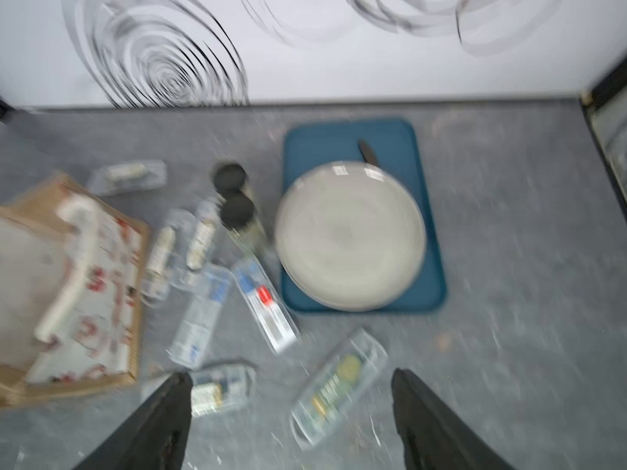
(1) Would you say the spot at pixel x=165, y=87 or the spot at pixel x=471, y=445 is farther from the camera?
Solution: spot at pixel x=165, y=87
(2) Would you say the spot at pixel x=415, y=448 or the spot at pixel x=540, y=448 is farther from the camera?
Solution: spot at pixel x=540, y=448
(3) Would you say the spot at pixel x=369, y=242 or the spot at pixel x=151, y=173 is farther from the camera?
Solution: spot at pixel x=151, y=173
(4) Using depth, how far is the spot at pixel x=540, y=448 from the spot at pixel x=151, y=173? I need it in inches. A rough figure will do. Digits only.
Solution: 25
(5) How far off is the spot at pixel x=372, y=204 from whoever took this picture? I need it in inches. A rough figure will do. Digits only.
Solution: 16
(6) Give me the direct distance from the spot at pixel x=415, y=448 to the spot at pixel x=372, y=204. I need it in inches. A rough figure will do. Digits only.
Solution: 13
